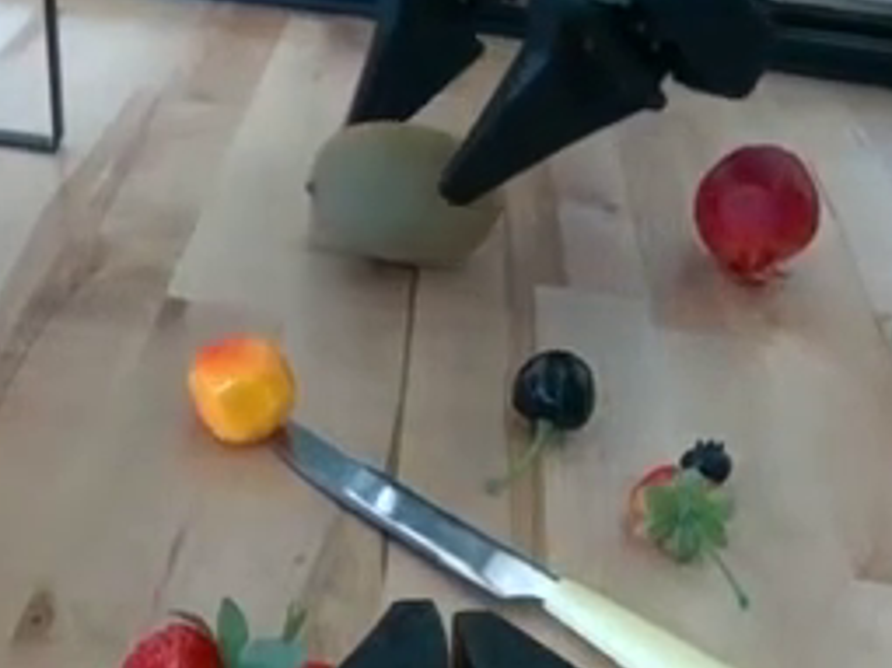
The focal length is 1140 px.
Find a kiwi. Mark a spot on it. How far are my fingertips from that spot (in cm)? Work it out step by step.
Where the fingertips would meet: pixel (451, 654), depth ≈ 11.0 cm
Kiwi: pixel (404, 194), depth ≈ 40.5 cm
Forward = object depth − fingertip depth = 40.5 − 11.0 = 29.5 cm
Right of the fingertips ≈ 1.1 cm
Down from the fingertips ≈ -11.2 cm
Total distance = √(forward² + right² + down²) = √(29.5² + 1.1² + (-11.2)²) = 31.6 cm
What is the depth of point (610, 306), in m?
0.422
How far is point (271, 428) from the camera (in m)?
0.333
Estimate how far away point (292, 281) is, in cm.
41.4
